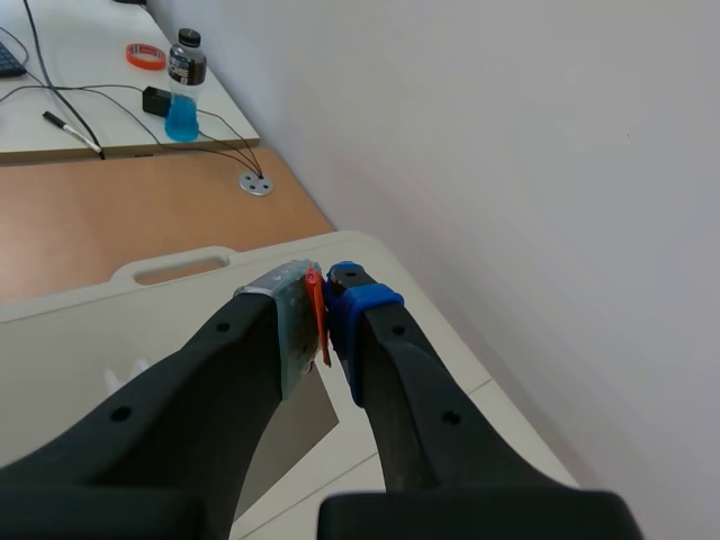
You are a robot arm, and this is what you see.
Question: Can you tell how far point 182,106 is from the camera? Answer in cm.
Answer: 91.6 centimetres

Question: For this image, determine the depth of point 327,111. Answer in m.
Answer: 0.869 metres

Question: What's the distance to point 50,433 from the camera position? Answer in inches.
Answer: 13.2 inches

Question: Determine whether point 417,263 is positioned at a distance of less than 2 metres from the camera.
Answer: Yep

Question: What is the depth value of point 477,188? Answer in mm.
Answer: 655 millimetres

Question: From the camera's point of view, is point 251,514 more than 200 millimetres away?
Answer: Yep

